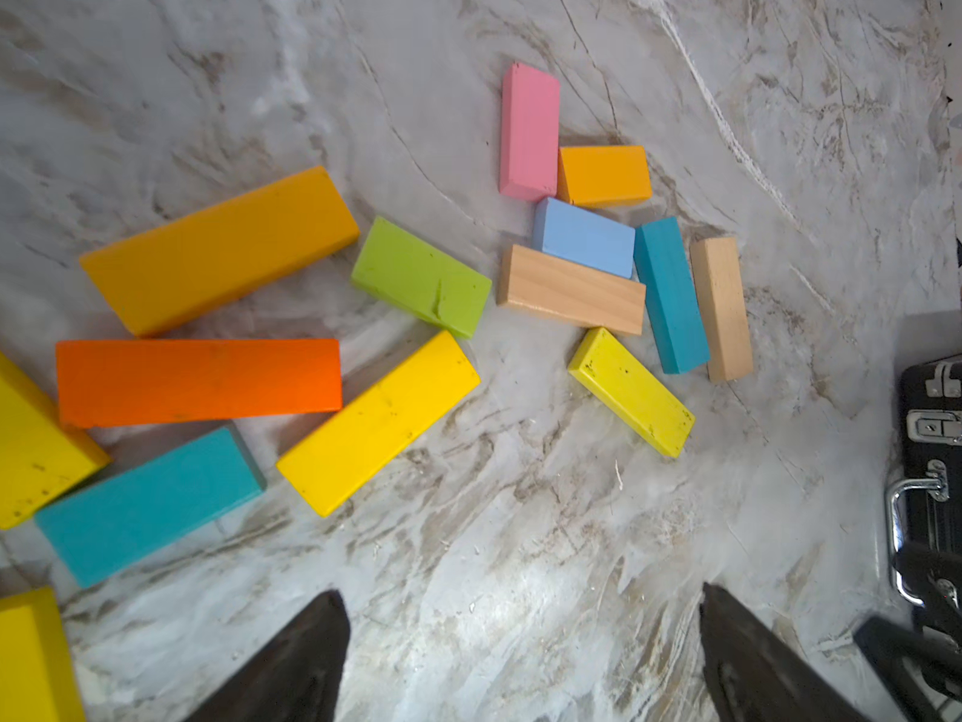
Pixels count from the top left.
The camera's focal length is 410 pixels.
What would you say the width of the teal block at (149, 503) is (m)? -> roughly 0.029 m
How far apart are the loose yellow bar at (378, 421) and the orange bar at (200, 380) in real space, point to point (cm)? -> roughly 6.7 cm
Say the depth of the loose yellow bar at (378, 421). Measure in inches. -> roughly 7.2 in
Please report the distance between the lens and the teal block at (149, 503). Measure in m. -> roughly 0.150 m
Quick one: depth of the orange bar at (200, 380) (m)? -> roughly 0.157 m
